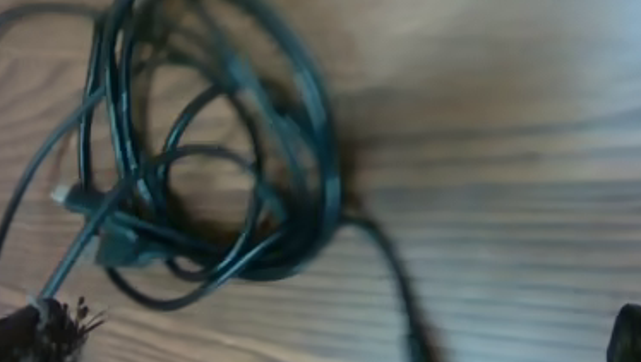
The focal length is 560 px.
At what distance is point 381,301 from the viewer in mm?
238

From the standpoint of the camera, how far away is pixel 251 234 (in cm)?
25.0

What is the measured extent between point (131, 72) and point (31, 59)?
0.208 ft

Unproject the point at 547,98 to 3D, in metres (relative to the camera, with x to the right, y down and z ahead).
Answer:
(0.084, -0.030, 0.199)

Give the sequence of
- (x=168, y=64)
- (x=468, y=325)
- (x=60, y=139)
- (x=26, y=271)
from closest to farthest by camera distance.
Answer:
(x=468, y=325) → (x=168, y=64) → (x=60, y=139) → (x=26, y=271)

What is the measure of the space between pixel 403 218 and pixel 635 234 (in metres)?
0.085

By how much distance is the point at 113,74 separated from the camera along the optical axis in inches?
10.23

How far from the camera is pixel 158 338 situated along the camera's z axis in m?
0.285

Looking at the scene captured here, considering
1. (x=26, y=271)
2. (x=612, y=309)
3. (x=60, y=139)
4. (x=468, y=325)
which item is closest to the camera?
(x=612, y=309)

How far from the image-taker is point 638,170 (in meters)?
0.192

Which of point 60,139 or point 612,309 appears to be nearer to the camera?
point 612,309

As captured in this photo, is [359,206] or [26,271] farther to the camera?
[26,271]

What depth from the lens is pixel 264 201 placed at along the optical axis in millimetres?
246

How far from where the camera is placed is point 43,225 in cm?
30.1

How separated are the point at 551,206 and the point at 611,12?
2.88 inches

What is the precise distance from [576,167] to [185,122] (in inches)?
6.58

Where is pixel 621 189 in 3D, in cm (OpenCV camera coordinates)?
(10.9, 0.3, 19.6)

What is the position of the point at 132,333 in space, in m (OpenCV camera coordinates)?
(-0.093, 0.075, 0.291)

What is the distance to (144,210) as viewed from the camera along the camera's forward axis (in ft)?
0.864

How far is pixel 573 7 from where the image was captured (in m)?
0.190

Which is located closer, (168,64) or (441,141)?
(441,141)

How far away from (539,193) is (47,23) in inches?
9.63

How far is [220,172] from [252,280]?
5.0 cm
